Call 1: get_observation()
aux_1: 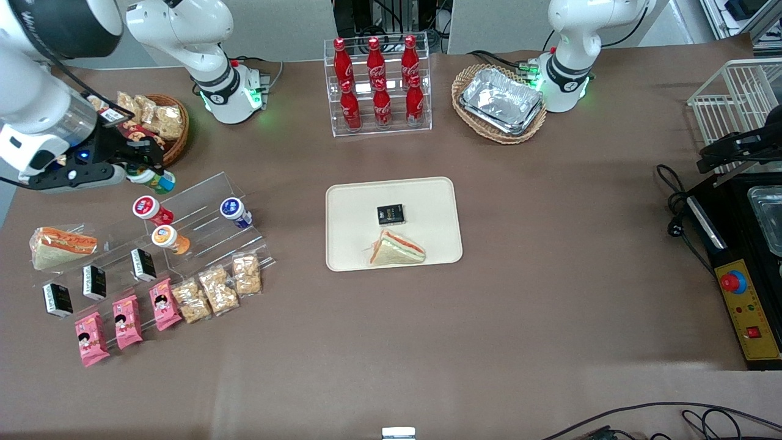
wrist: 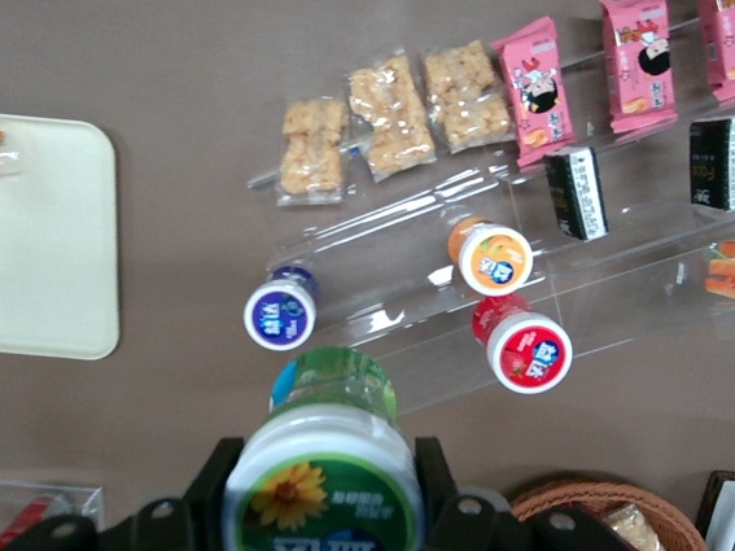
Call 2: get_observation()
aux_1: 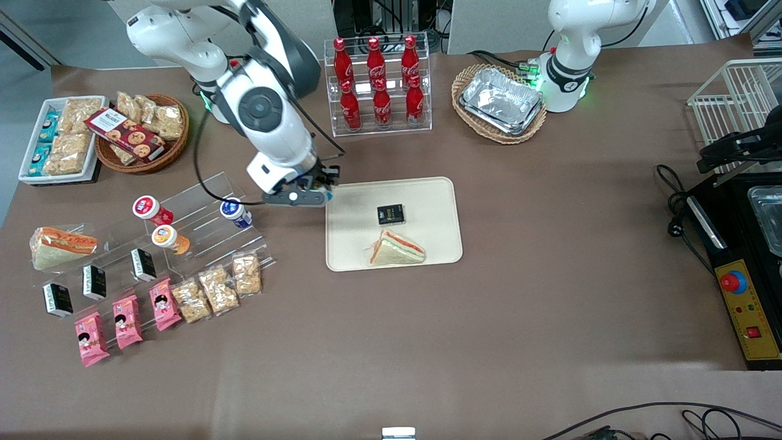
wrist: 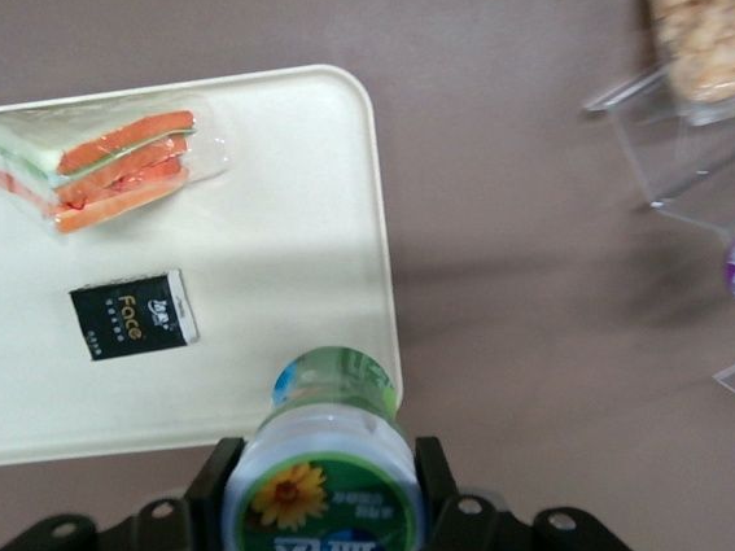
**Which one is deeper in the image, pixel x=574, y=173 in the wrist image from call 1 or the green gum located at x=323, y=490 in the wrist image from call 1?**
Pixel x=574, y=173 in the wrist image from call 1.

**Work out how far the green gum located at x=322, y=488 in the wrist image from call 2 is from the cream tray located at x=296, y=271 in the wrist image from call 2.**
Roughly 25.4 centimetres.

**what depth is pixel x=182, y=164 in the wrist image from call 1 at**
Roughly 53.8 centimetres.

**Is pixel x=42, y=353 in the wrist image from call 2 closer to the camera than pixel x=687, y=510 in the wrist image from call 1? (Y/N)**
Y.

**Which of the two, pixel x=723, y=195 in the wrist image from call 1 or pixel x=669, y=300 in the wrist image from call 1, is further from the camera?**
Pixel x=669, y=300 in the wrist image from call 1.

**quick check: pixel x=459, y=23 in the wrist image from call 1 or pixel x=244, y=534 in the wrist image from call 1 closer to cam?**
Pixel x=244, y=534 in the wrist image from call 1.

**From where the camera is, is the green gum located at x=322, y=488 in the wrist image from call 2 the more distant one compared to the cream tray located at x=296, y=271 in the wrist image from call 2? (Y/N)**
N.

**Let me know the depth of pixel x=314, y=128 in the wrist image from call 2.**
Roughly 34.6 centimetres.

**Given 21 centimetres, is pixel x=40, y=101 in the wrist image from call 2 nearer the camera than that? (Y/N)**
N.

